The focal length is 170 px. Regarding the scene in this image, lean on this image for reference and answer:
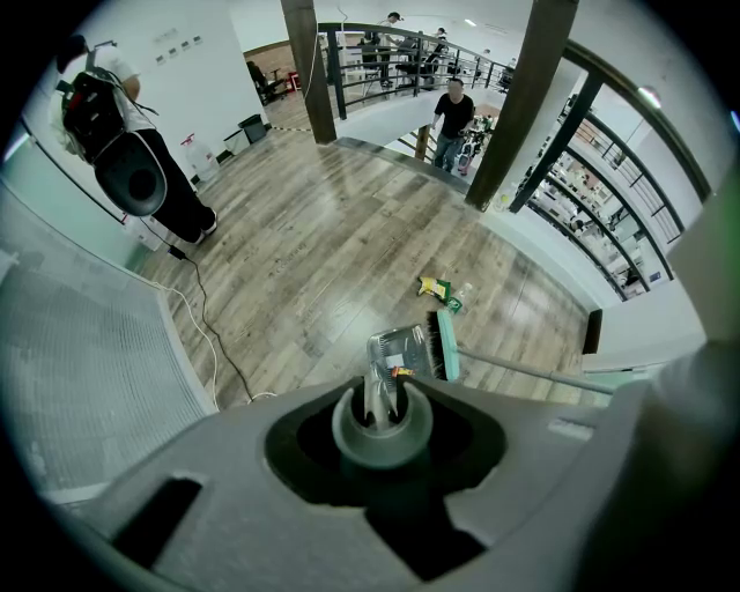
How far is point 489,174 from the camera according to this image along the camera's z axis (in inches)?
28.51

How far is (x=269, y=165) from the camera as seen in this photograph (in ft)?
4.019

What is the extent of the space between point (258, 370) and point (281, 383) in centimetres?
13.9

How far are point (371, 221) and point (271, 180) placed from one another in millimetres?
975

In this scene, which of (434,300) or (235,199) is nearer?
(434,300)

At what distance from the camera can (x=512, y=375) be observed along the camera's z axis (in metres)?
0.644

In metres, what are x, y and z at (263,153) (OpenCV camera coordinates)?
(-1.159, -1.463, 1.338)

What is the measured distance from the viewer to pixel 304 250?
0.895 m

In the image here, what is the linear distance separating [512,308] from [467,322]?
0.924 ft

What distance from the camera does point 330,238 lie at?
91.1cm

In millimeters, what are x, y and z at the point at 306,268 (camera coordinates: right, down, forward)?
(-345, -126, 857)

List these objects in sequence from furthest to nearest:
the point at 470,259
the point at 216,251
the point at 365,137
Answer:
the point at 365,137
the point at 216,251
the point at 470,259

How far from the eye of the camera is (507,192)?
0.729 metres

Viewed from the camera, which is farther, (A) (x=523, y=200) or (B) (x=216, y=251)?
(B) (x=216, y=251)

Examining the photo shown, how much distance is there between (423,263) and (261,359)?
0.917m

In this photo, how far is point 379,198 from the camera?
1.001 meters

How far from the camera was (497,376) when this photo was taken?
2.133 ft
